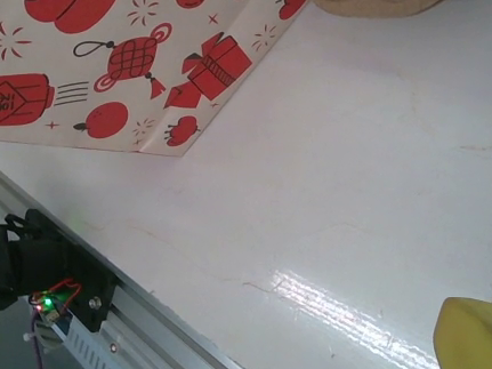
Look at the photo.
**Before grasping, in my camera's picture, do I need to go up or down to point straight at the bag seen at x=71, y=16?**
up

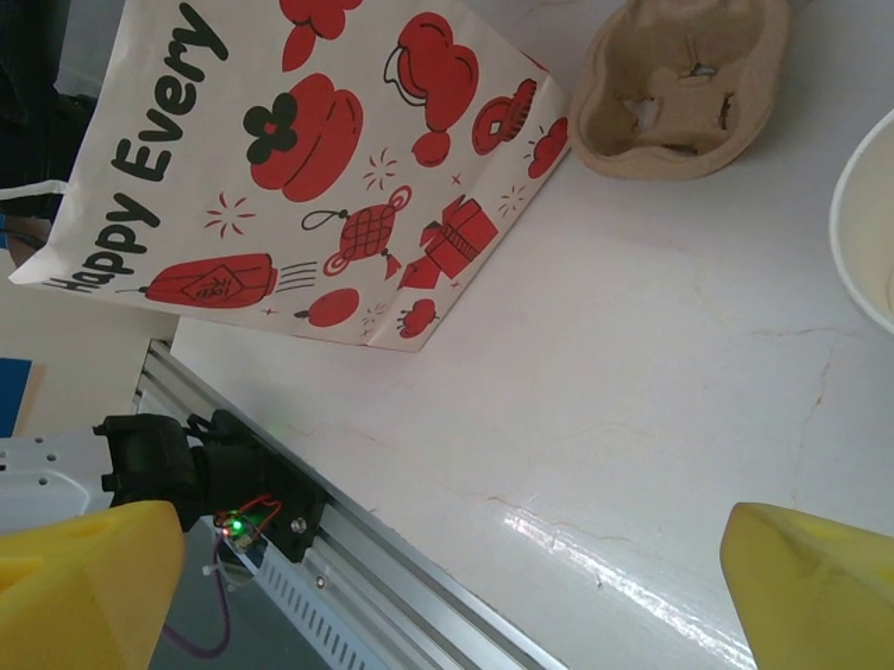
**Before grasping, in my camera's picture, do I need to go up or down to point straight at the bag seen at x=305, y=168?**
up

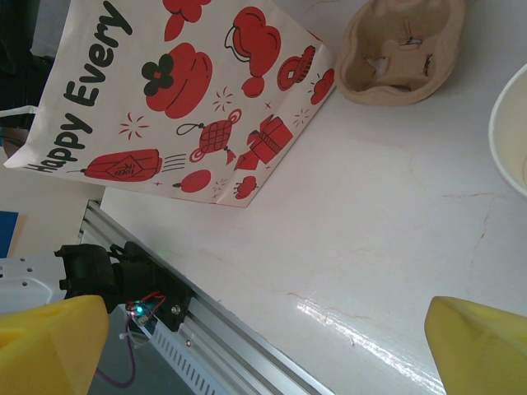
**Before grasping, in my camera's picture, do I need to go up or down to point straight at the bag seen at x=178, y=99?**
up

